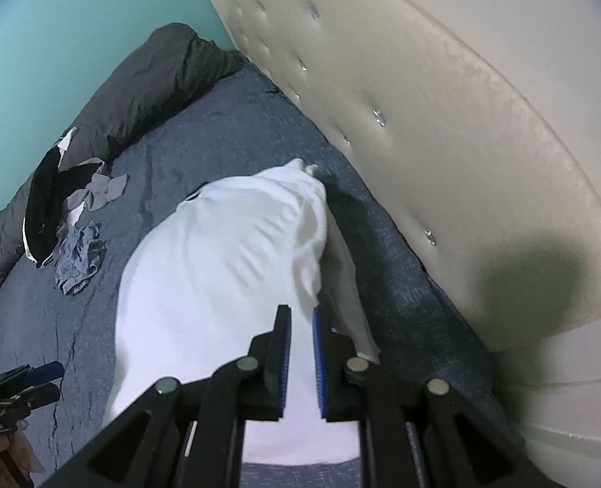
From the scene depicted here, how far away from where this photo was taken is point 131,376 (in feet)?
0.577

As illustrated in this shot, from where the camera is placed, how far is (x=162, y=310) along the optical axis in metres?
0.187

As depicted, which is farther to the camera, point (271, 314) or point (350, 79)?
point (350, 79)

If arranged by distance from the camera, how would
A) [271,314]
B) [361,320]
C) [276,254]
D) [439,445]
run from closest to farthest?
[439,445]
[271,314]
[276,254]
[361,320]

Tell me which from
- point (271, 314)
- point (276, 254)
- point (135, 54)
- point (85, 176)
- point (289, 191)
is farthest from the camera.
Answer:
point (85, 176)

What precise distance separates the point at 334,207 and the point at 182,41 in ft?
2.436

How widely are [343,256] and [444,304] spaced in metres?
0.137

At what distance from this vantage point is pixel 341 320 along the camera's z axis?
22.5 cm

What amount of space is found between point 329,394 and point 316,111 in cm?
44.1

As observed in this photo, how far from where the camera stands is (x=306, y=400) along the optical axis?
13.0 cm

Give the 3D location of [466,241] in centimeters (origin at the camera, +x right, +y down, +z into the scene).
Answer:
(14.9, -0.2, 20.3)

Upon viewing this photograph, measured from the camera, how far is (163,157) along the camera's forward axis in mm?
663

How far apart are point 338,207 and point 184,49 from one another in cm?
71.2

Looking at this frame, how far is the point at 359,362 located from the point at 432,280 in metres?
0.262

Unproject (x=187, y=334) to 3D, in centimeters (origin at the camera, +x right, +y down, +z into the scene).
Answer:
(-8.0, 6.4, 16.7)

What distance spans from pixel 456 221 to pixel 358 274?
13.9 cm

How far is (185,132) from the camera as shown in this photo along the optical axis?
67.3 cm

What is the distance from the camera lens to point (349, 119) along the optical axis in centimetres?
31.2

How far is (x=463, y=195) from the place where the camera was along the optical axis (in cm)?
18.0

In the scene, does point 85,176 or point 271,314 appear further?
point 85,176

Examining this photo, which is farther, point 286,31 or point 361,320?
point 286,31

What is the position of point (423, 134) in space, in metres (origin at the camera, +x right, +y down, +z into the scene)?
(0.103, -0.092, 0.189)

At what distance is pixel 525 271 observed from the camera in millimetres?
137
